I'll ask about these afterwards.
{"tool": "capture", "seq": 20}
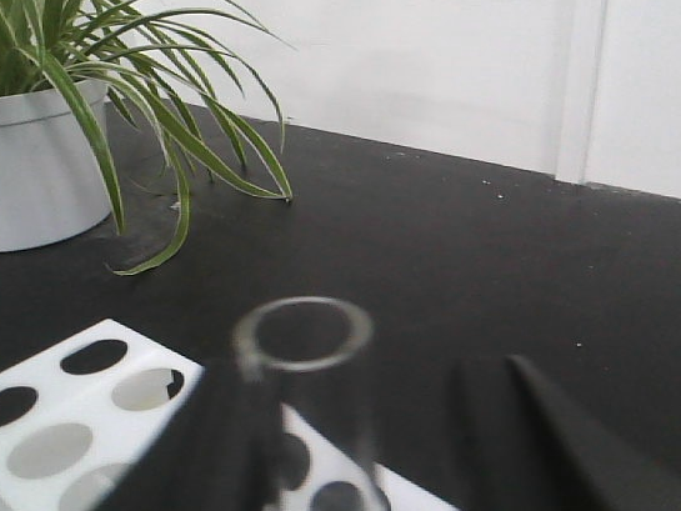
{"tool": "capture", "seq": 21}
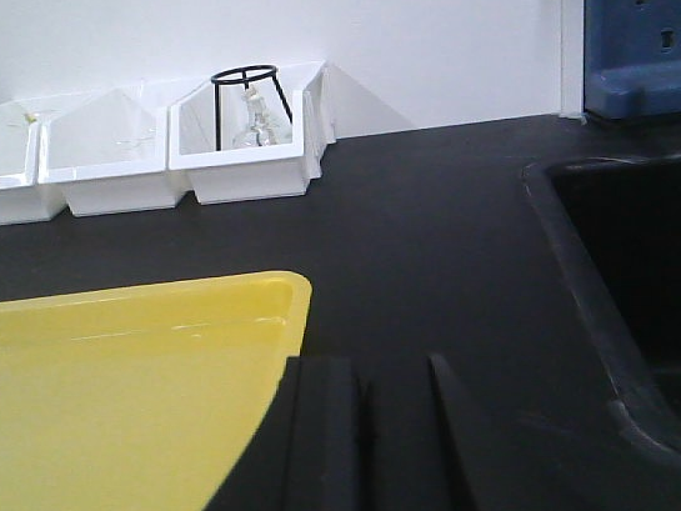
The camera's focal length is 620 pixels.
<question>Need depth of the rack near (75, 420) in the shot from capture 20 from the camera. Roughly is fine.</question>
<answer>21 centimeters</answer>
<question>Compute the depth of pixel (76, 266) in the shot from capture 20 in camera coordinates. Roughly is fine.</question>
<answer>50 centimeters</answer>
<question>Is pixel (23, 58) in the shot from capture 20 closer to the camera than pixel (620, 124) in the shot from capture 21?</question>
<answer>yes</answer>
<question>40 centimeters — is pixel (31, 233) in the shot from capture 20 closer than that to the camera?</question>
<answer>no</answer>
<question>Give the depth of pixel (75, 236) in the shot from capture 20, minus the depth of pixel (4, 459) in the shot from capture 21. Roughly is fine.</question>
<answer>16 centimeters</answer>
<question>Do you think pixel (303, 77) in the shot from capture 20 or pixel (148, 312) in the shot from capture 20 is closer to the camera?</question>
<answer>pixel (148, 312) in the shot from capture 20</answer>
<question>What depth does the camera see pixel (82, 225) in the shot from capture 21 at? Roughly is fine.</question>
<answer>74 centimeters</answer>
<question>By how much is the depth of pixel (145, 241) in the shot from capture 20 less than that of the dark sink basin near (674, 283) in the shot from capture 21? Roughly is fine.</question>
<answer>15 centimeters</answer>
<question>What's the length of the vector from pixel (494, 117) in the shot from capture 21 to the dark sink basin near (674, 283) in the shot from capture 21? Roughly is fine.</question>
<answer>32 centimeters</answer>
